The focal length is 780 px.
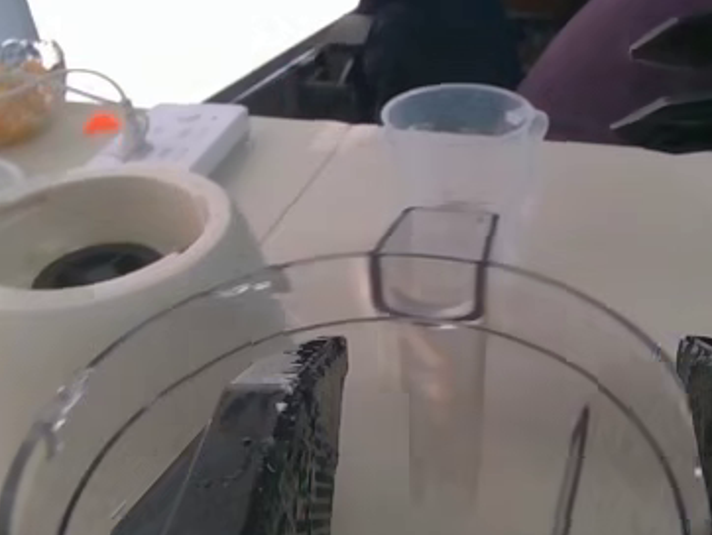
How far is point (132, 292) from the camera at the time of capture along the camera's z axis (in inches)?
9.83

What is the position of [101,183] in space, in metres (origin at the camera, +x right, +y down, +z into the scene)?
(-0.098, -0.032, 0.314)

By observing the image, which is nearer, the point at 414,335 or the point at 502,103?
the point at 414,335

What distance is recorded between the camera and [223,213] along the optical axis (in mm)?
285

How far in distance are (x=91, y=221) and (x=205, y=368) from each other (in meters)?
0.144

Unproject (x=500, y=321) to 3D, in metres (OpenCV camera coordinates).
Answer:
(0.036, 0.014, 0.191)

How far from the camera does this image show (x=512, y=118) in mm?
483

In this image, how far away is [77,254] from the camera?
12.00 inches

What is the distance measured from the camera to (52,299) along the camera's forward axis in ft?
0.811

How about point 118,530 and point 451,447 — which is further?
point 451,447

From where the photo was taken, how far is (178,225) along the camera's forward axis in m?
0.305

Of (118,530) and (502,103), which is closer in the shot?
(118,530)

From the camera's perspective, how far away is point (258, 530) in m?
0.062

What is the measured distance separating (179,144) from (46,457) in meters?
0.532

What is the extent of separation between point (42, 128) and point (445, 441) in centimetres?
61.7

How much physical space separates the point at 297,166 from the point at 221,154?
0.064 metres

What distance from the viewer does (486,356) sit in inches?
7.70
